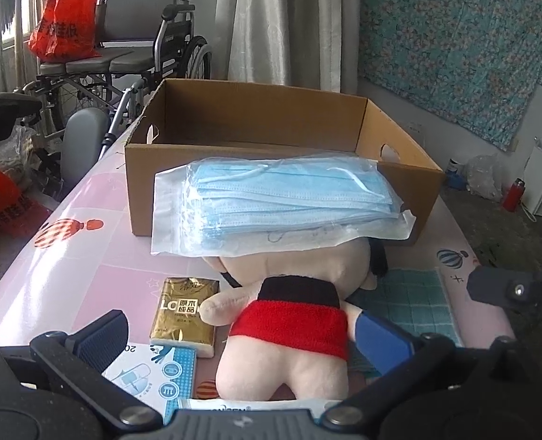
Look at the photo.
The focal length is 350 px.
How much distance separates the camera from the spot at (26, 231)?
Options: 100.4 cm | 54.8 cm | 183.8 cm
100.4 cm
How far does the camera sit from the spot at (109, 415)?
Options: 5.4 cm | 19.7 cm | 8.3 cm | 12.8 cm
5.4 cm
Which is the far one, the spot at (330, 67) or the spot at (371, 218)?
Options: the spot at (330, 67) | the spot at (371, 218)
the spot at (330, 67)
Estimate the depth separation of the spot at (110, 44) relative to the spot at (78, 136).
Options: 36.5 cm | 54.5 cm | 24.4 cm
54.5 cm
Distance of the spot at (118, 52) from the lens?
Options: 127.9 cm | 52.4 cm | 81.9 cm | 33.5 cm
127.9 cm
What is the Euclidean distance between the spot at (26, 231) and the spot at (78, 136)?
Options: 25.4 cm | 38.7 cm
38.7 cm
